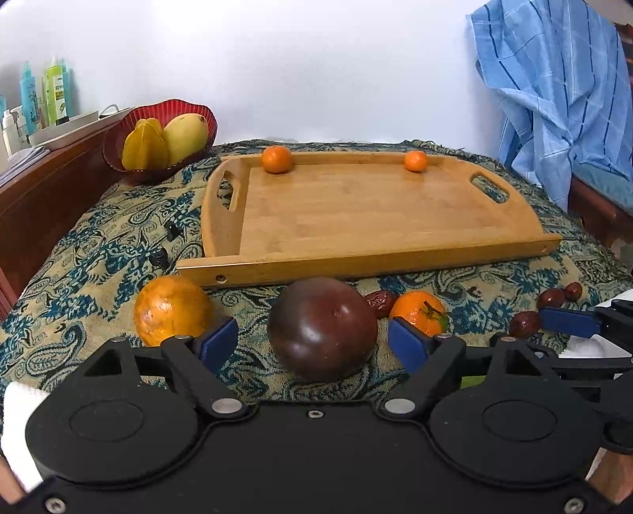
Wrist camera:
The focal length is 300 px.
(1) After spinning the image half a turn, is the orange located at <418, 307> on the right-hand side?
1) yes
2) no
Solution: 2)
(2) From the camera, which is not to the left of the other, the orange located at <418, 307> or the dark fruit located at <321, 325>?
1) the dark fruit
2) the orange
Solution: 2)
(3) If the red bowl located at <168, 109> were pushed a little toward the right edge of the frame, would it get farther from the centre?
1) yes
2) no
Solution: 2)
